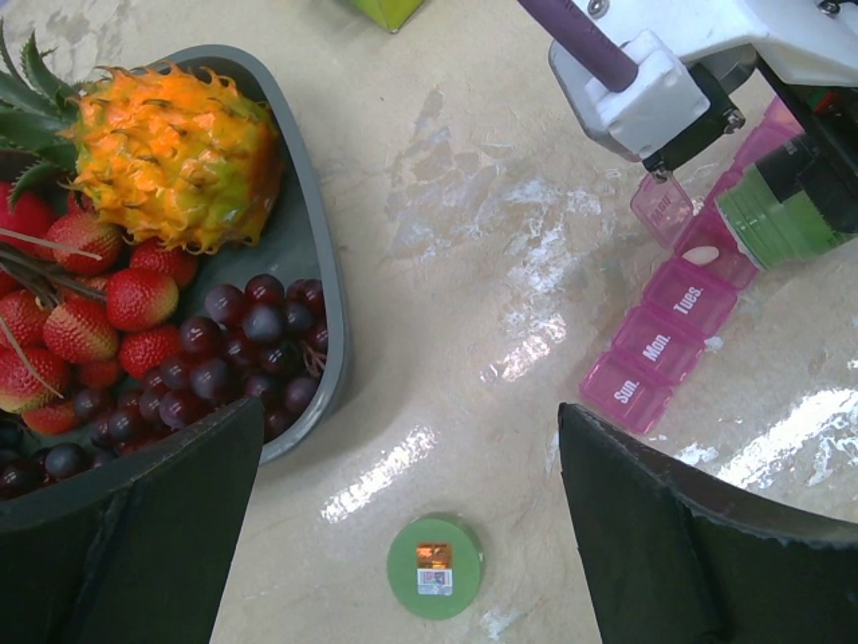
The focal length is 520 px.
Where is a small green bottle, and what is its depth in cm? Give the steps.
Pixel: (770, 213)
Edge pixels: (757, 162), (816, 257)
Apparent span = √((816 − 757)² + (257 − 162)²) = 112 px
Physical span ≈ 4.6 cm
Depth = focal length × physical span ÷ apparent span = 520 × 4.6 ÷ 112 = 21.4 cm
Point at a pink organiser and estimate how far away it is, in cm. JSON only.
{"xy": [689, 301], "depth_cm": 25.7}
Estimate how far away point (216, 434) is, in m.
0.115
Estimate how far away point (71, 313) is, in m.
0.286
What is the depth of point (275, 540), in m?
0.305
